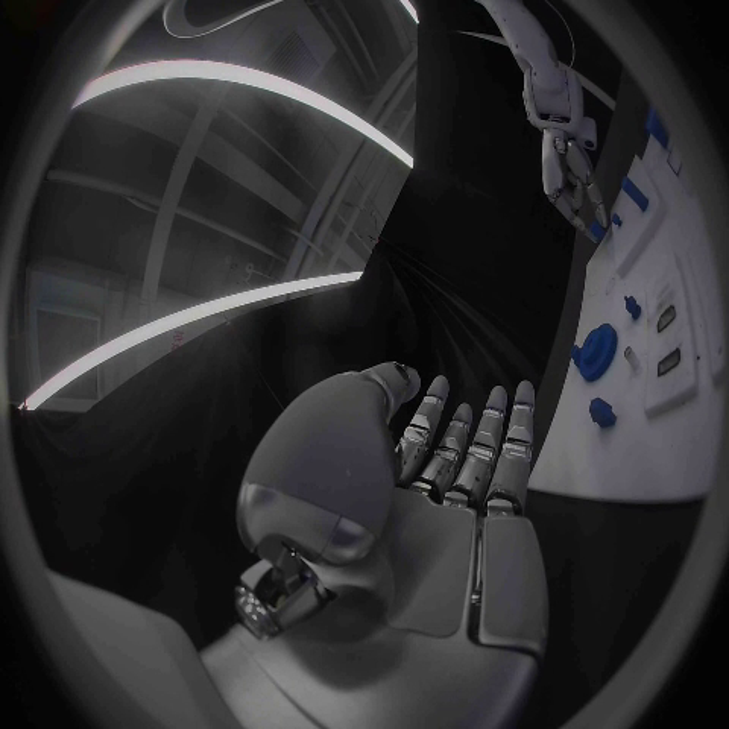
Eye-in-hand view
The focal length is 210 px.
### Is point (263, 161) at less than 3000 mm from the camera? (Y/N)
Y.

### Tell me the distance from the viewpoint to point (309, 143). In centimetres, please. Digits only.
178.9

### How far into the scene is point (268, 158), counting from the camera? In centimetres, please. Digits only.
158.3

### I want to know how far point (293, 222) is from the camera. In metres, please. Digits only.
2.219

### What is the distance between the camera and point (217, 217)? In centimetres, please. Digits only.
155.2

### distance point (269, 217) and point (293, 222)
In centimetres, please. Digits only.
32.6

